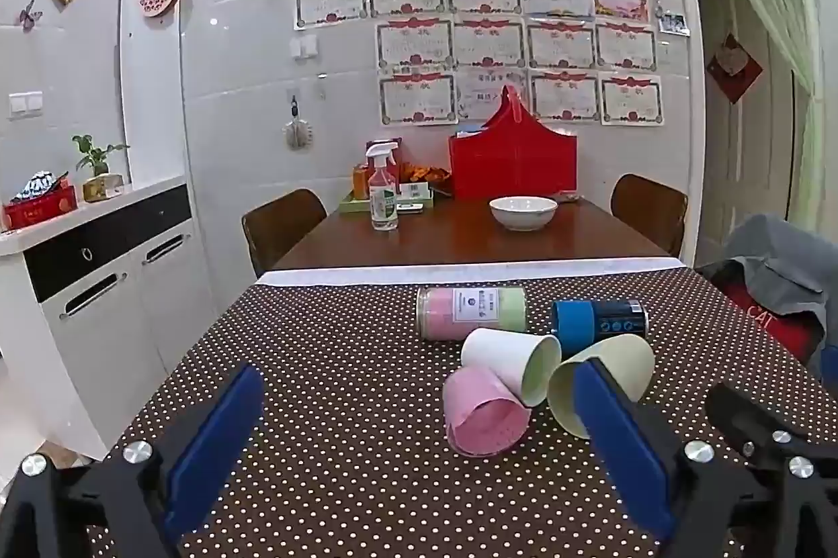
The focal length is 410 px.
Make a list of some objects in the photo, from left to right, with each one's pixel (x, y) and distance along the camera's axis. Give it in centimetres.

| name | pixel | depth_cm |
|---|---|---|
| green potted plant | [102, 184] | 105.2 |
| brown wooden chair | [271, 229] | 102.5 |
| clear spray bottle | [382, 189] | 101.0 |
| pink paper cup | [482, 417] | 32.1 |
| red basket | [514, 154] | 126.3 |
| white bowl | [525, 213] | 92.1 |
| white paper cup | [525, 363] | 35.8 |
| blue and black can | [577, 324] | 42.9 |
| white paper cup | [629, 358] | 33.3 |
| brown wooden chair | [657, 211] | 104.5 |

